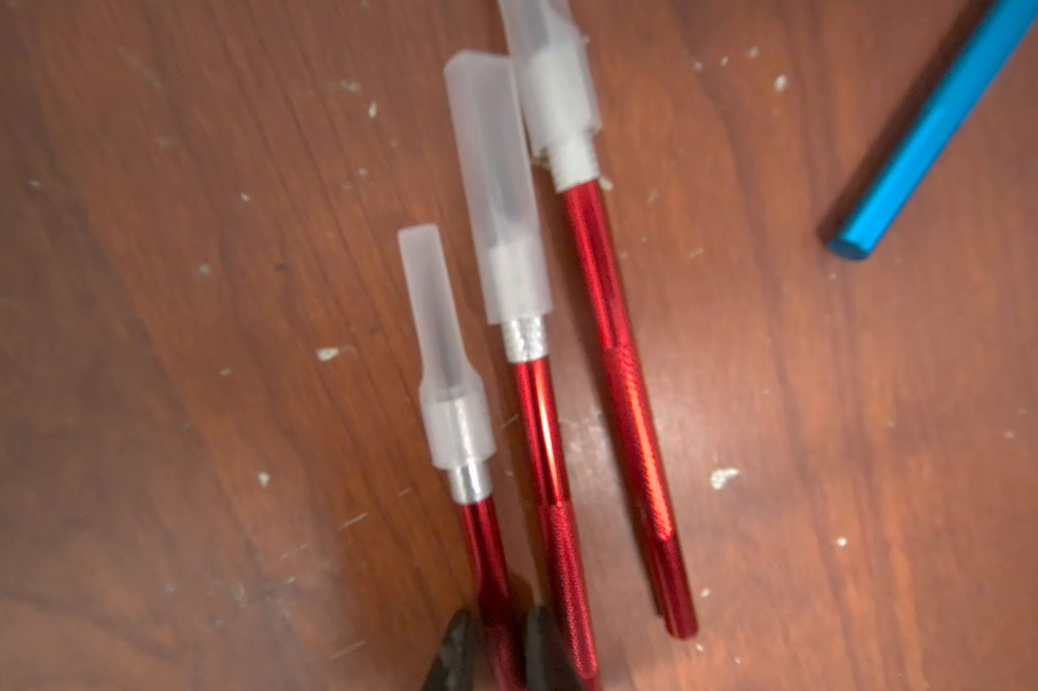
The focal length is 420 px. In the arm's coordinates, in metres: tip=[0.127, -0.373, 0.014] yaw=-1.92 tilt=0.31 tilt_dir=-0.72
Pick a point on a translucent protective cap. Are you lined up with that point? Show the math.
Translucent protective cap: at (482, 89)
Spot straight below the gripper: (504, 621)
Offset right in the picture: about -0.003 m
Offset up in the picture: about 0.103 m
Picture right, in the arm's axes = (cos(yaw), sin(yaw)) = (cos(-1.92), sin(-1.92)) = (-0.342, -0.940)
Picture up, in the arm's axes = (-sin(yaw), cos(yaw)) = (0.940, -0.342)
Move = offset right * picture right + offset up * picture up = -0.003 * (-0.342, -0.940) + 0.103 * (0.940, -0.342) = (0.098, -0.032) m
Target = tip + move = (0.127, -0.373) + (0.098, -0.032) = (0.225, -0.405) m
Length of the move = sqrt(0.098^2 + (-0.032)^2) = 0.103 m
Lined up (within 0.02 m)? 0.103 >= 0.02, so no
